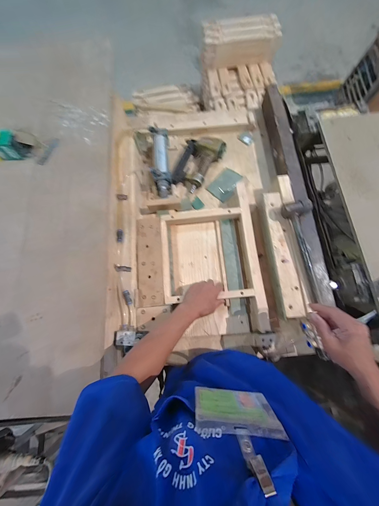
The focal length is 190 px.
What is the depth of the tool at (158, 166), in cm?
71.5
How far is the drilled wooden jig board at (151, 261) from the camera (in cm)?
60.9
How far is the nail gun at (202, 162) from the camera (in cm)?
73.8
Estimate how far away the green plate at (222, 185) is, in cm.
73.8
